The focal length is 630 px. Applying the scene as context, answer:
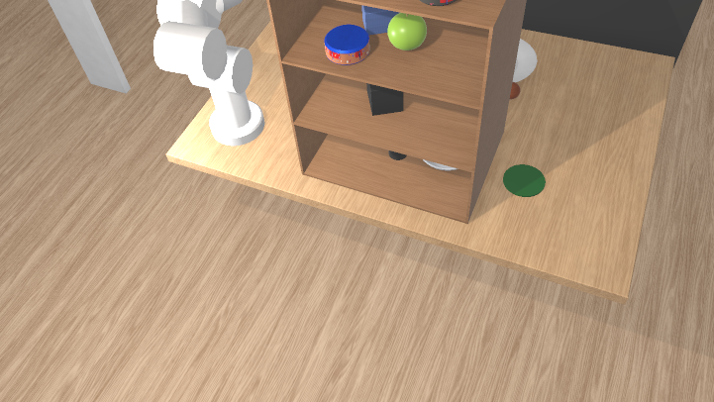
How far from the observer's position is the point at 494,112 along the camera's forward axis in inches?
49.43

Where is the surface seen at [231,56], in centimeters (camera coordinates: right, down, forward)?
(-27.8, -31.8, 137.4)

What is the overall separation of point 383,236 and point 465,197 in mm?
1062

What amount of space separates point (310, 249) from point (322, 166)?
0.989 meters

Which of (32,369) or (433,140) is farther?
(32,369)

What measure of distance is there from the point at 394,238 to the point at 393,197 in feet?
3.397

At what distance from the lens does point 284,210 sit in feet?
8.370

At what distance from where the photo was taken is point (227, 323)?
225.9 centimetres

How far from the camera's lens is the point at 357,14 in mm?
1277

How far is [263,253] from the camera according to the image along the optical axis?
95.65 inches

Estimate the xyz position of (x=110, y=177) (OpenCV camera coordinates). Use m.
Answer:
(-1.083, -0.102, 2.718)

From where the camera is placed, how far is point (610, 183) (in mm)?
1409

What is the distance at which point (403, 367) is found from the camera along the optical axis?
6.968 feet

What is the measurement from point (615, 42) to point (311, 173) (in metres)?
0.903

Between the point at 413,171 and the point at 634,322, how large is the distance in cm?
117.5

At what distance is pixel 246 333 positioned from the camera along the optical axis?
7.321ft

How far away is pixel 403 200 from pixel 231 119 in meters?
0.464

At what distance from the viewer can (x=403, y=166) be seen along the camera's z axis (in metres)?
1.468

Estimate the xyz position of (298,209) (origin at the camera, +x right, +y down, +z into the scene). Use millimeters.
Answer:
(-237, 34, 2550)
